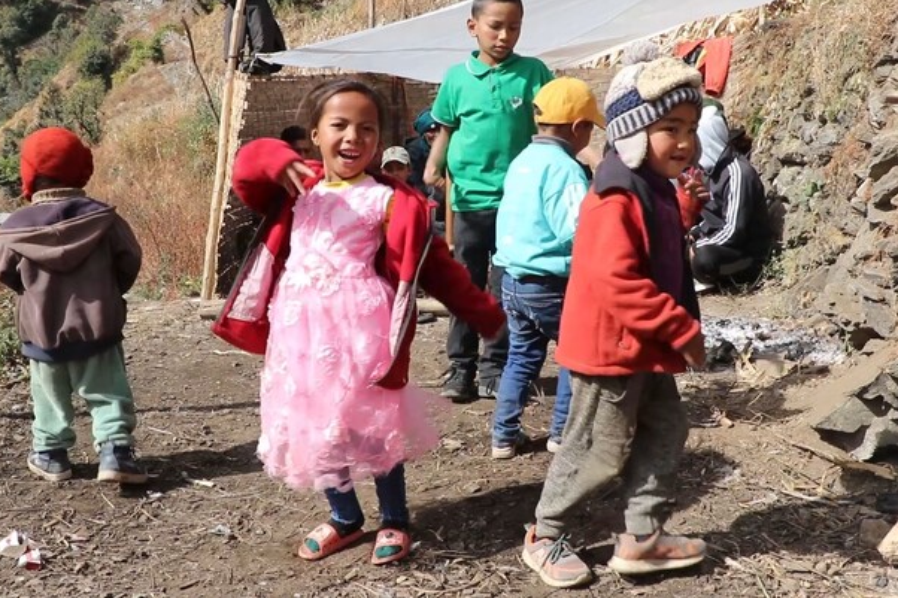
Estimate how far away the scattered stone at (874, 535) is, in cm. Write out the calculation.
Endpoints: (858, 527), (891, 527)
True size ≈ 10.6 cm
Size in the image = 891 - 858 = 33 px
Focal length ≈ 1050 px
Distance = focal length * true size / size in the image = 1050 * 10.6 / 33 = 337.3 cm
